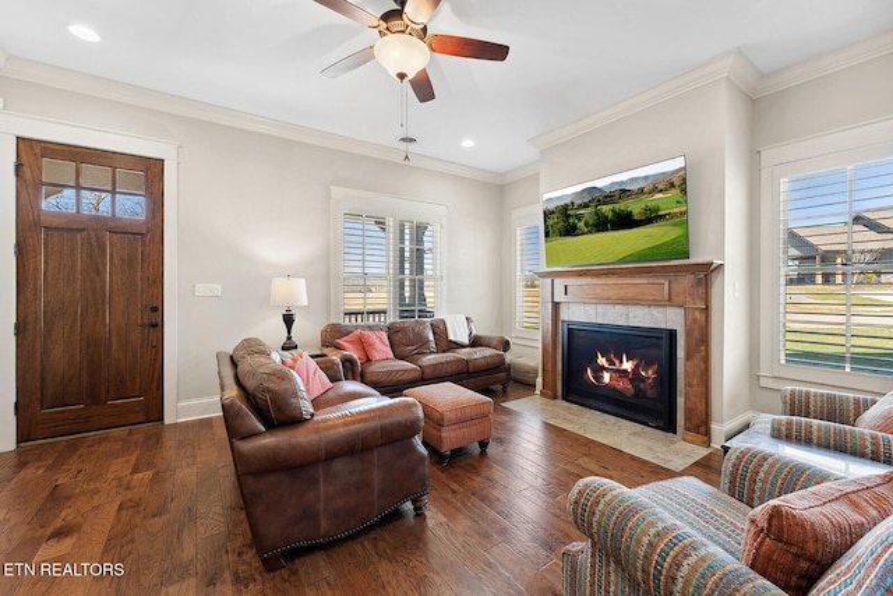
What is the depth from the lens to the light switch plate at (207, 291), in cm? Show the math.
Opposite edges: (193, 290), (222, 290)
Physical size across the line of sight ≈ 28.2 cm
Size in pixels = 222 − 193 = 29 px
Focal length ≈ 380 px
Distance from the camera = focal length × physical size / size in pixels = 380 × 28.2 / 29 = 369.5 cm
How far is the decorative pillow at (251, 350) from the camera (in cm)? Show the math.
Opposite edges: (231, 357), (270, 348)
Physical size across the line of sight ≈ 25.2 cm
Size in pixels = √((270 − 231)² + (357 − 348)²) = 40 px
Distance from the camera = focal length × physical size / size in pixels = 380 × 25.2 / 40 = 239.4 cm
